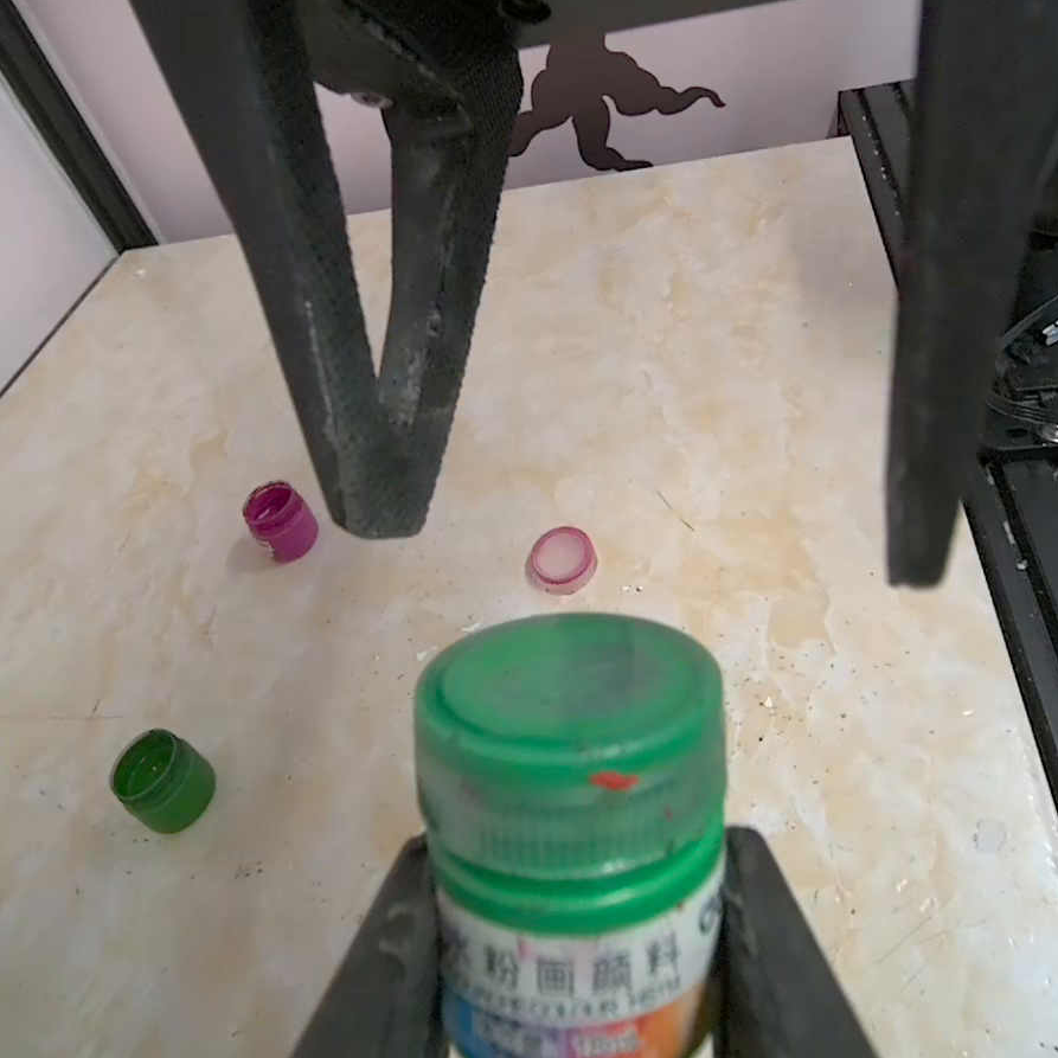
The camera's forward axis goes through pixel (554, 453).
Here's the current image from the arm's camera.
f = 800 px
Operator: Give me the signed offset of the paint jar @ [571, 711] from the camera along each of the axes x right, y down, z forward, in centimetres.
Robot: (0.0, 2.6, 7.9)
